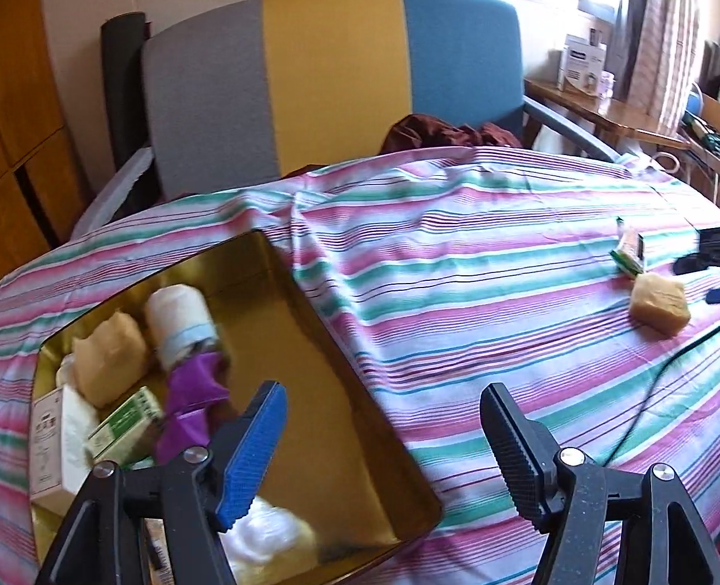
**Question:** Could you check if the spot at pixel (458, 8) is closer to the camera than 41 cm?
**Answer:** No

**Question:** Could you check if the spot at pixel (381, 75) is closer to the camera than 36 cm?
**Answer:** No

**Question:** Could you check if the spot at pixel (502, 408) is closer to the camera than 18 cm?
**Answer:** Yes

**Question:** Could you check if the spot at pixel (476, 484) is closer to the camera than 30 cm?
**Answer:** Yes

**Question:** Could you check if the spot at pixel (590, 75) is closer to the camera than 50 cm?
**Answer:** No

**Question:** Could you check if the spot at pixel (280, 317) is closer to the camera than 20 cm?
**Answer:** No

